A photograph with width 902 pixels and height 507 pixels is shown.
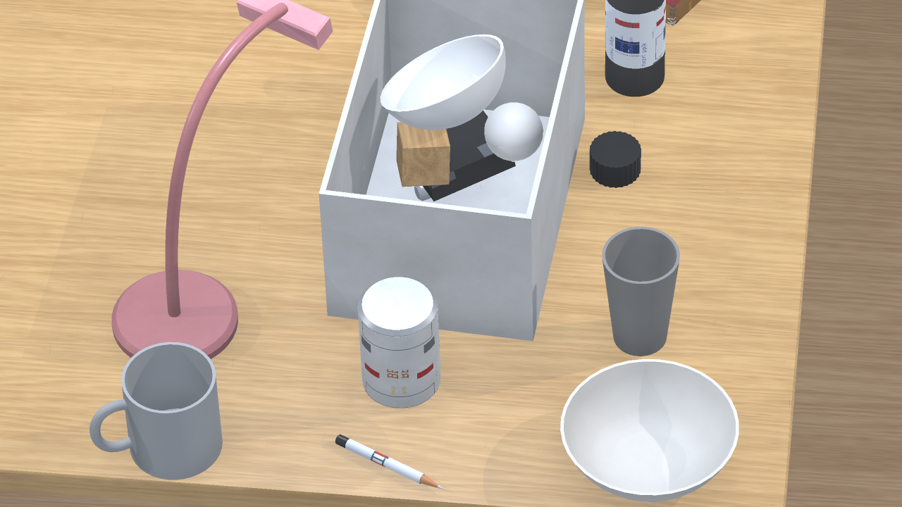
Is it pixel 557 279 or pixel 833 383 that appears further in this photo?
pixel 833 383

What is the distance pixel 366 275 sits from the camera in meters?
3.962

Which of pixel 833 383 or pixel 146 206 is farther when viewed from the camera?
pixel 833 383

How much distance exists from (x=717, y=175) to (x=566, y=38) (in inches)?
7.95

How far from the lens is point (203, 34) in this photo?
4281mm

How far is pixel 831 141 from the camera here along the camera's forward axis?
5375mm

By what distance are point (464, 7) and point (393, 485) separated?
0.511 m

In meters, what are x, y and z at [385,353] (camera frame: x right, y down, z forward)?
(-0.060, 0.093, 3.874)

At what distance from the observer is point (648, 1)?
4.110 m

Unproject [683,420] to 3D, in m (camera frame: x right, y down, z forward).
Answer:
(0.216, 0.155, 3.899)

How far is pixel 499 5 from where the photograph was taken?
408.3 centimetres

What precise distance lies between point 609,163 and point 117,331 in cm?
51.3

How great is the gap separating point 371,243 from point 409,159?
0.403 feet

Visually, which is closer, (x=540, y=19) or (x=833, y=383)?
(x=540, y=19)

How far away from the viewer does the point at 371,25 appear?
4040 millimetres

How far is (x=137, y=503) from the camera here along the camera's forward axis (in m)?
4.998

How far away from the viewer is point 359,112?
4021 mm
